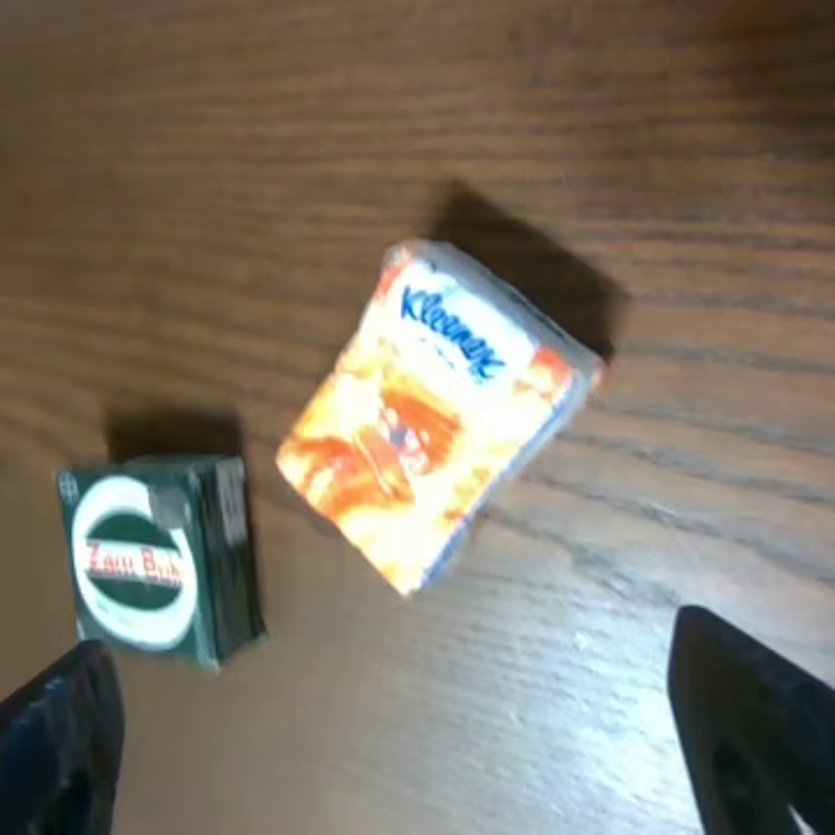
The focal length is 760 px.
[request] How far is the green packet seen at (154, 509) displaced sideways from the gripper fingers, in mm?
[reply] 69 mm left
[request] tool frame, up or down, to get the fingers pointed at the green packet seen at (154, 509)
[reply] down
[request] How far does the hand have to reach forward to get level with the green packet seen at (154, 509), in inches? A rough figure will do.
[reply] 5 in
